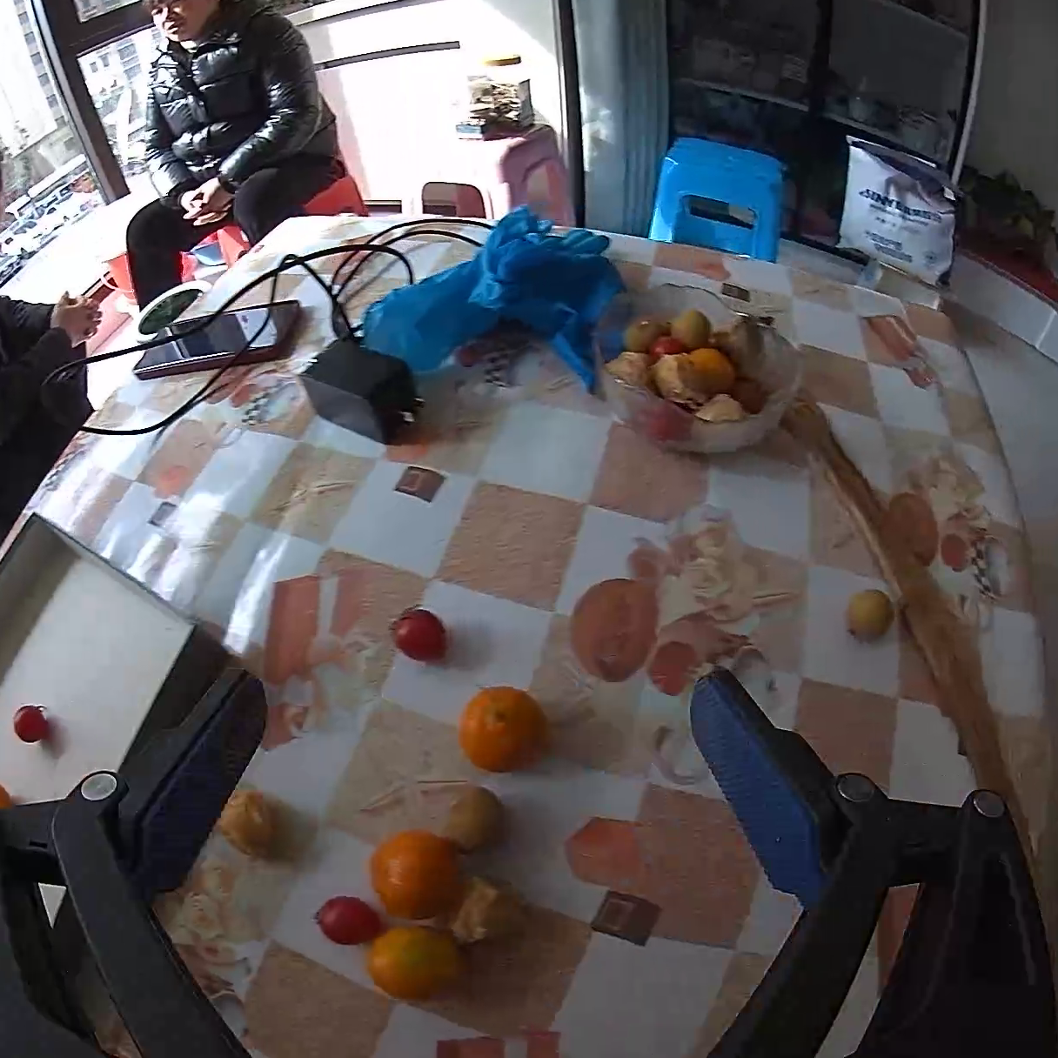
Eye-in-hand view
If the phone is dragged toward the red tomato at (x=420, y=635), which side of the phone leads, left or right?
Right
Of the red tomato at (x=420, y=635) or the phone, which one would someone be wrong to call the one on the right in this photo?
The phone
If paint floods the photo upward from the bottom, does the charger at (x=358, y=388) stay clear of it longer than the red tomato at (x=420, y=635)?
Yes
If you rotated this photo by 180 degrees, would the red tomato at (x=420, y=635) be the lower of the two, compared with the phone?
No
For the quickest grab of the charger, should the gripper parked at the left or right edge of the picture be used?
Left
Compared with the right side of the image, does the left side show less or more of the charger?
More
